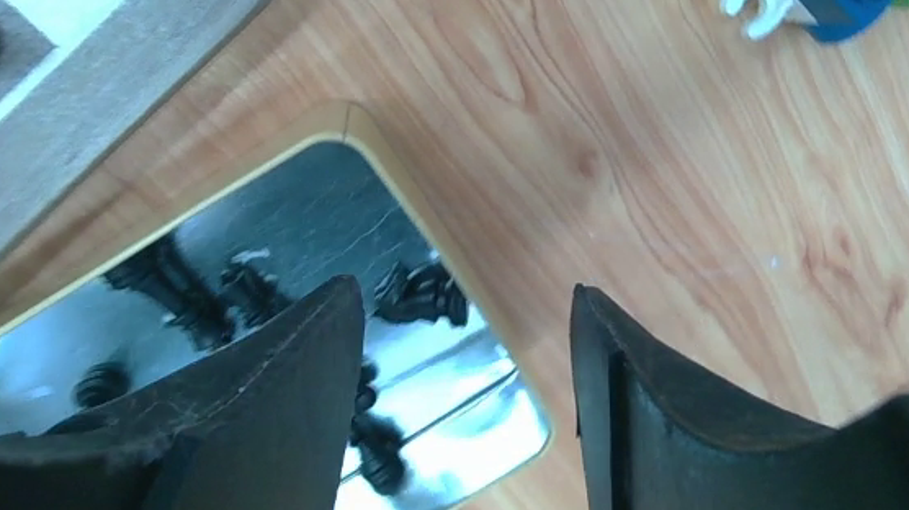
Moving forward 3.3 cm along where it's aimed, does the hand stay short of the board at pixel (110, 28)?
yes
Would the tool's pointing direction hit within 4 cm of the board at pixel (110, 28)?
no
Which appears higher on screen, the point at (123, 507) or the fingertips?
the fingertips
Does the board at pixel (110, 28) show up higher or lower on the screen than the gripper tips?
higher
